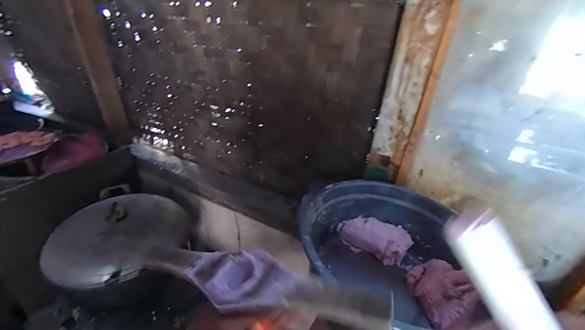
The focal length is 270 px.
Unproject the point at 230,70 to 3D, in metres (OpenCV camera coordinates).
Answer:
(-0.230, -0.348, 1.003)

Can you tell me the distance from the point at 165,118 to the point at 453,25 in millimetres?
1222

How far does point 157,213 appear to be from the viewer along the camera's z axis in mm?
988

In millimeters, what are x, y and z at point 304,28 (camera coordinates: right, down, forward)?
(35, -395, 785)

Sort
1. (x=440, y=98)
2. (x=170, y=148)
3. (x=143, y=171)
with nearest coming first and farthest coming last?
(x=440, y=98) → (x=143, y=171) → (x=170, y=148)

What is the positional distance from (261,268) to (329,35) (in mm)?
688

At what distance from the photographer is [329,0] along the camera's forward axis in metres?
0.702

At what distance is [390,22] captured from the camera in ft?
2.151

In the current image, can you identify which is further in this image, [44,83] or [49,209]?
[44,83]

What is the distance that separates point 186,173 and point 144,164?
0.194 metres

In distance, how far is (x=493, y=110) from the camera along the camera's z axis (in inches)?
24.86

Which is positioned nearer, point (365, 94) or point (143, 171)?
point (365, 94)

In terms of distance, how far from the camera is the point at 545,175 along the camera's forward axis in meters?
0.633

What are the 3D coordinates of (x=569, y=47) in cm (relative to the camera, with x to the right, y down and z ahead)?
(53.7, -22.8, 52.5)

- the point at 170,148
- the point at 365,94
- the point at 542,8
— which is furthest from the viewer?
the point at 170,148

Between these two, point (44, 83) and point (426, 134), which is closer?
point (426, 134)

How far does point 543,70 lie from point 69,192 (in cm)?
149.8

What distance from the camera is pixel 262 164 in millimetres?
1141

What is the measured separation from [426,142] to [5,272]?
170.3cm

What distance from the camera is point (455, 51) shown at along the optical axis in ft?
2.018

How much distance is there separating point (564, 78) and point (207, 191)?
1221 mm

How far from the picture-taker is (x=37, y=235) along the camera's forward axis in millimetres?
1058

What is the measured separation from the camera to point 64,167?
1.130 meters
